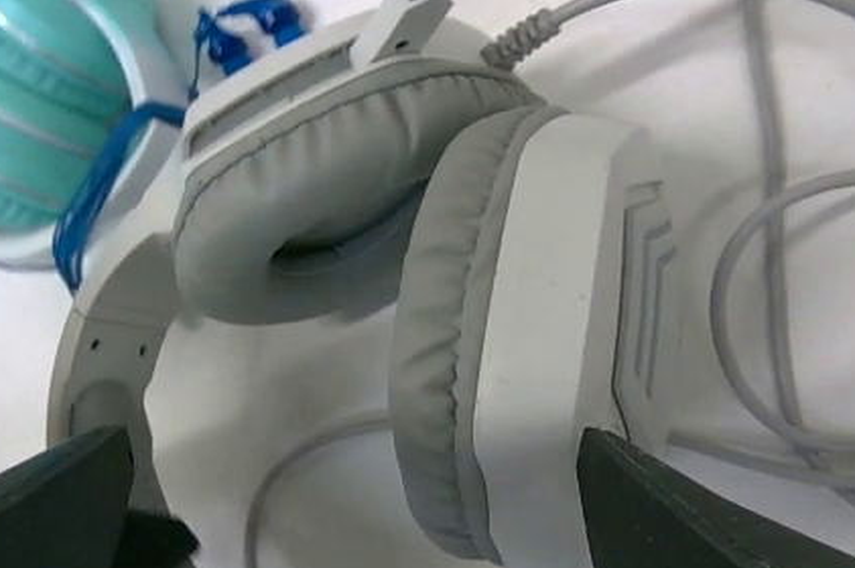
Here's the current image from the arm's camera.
**To get the white headphones at pixel <366, 153> onto the grey earcup at pixel <441, 309>, is the required image direction down or up?**
down

**Which way — left or right — should the gripper slide to avoid the grey earcup at pixel <441, 309>?**
left

**Assess: does a 6 centimeters forward motion of the gripper take the fingertips past the grey earcup at pixel <441, 309>? Reply YES or NO.**
YES

